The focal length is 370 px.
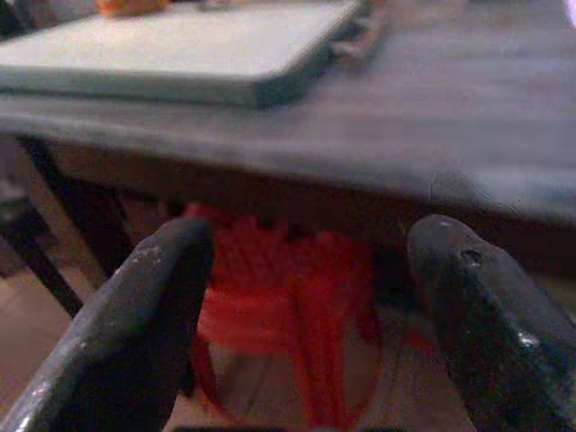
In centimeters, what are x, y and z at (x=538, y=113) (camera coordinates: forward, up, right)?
(20.8, 5.8, 14.3)

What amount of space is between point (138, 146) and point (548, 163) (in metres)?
0.230

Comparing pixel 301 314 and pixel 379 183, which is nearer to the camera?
pixel 379 183

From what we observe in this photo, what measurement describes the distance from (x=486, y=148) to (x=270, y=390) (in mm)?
771

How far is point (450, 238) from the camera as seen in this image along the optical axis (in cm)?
8.4

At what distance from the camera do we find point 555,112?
0.207m

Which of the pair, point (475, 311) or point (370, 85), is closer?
point (475, 311)

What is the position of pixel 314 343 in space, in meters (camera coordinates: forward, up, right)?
(0.448, -0.157, 0.030)

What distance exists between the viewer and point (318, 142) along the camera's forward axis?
0.206 m

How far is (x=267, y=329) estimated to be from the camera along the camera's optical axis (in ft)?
1.469

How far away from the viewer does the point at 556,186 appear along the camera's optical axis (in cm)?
15.9

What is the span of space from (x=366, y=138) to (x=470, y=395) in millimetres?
155

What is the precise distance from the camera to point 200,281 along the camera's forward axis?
87 mm

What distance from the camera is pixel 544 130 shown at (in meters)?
0.193

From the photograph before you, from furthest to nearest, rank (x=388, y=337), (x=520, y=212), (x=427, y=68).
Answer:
(x=388, y=337) > (x=427, y=68) > (x=520, y=212)

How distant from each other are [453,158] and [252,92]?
4.96 inches

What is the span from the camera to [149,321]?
0.198 feet

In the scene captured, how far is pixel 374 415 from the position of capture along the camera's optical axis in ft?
2.476

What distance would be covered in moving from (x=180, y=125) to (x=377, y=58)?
171 mm

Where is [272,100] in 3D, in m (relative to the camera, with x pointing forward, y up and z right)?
(0.237, 0.074, -0.012)

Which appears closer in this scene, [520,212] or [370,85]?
[520,212]

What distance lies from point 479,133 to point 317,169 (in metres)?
0.091

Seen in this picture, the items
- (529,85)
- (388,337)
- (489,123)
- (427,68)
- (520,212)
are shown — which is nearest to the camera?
(520,212)
